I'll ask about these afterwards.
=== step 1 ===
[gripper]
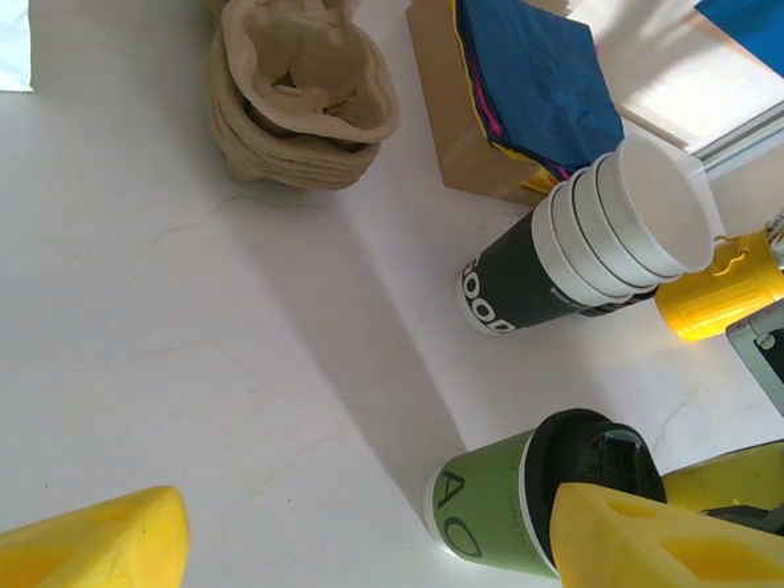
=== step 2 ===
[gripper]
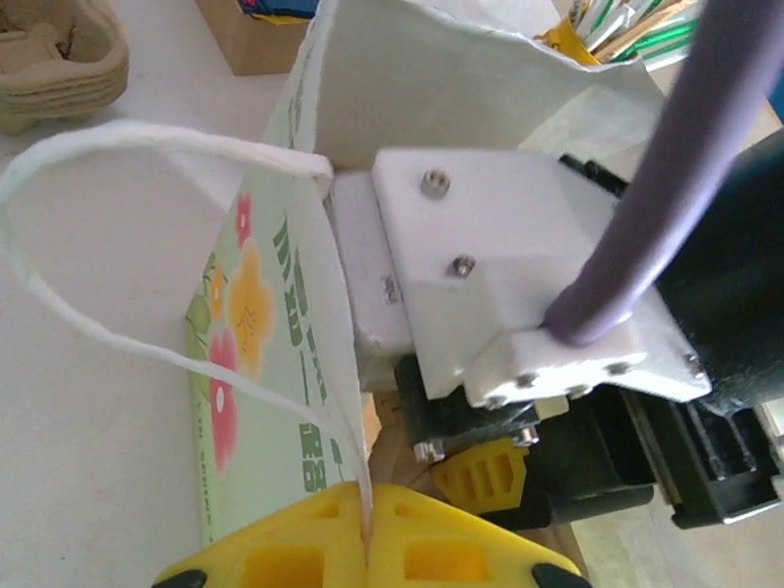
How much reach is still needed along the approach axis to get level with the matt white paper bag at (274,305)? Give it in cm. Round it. 7
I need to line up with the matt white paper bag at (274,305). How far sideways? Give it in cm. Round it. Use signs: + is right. -3
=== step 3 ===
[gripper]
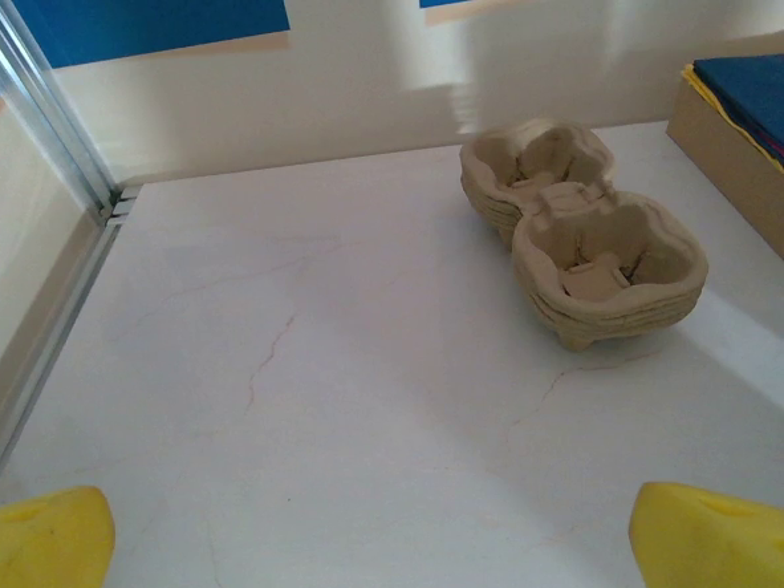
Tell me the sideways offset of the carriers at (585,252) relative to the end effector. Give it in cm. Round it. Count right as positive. +16
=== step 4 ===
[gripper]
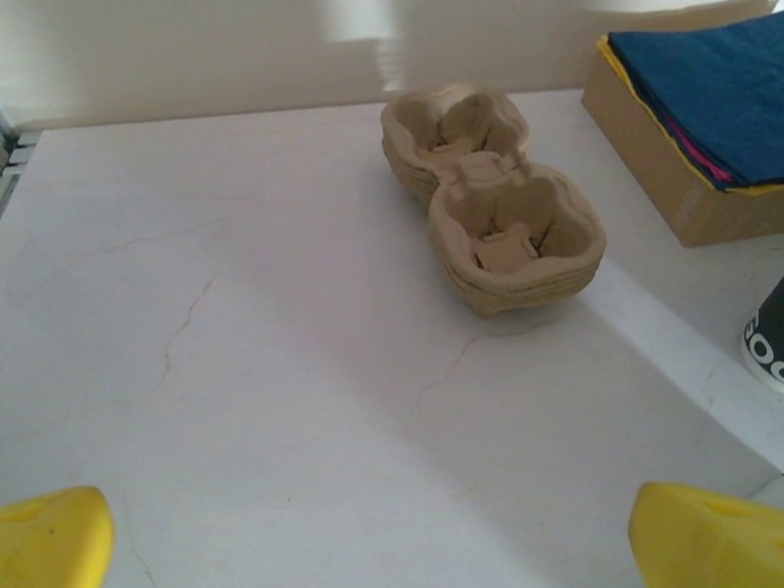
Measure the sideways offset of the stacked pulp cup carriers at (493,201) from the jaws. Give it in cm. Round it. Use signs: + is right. +9
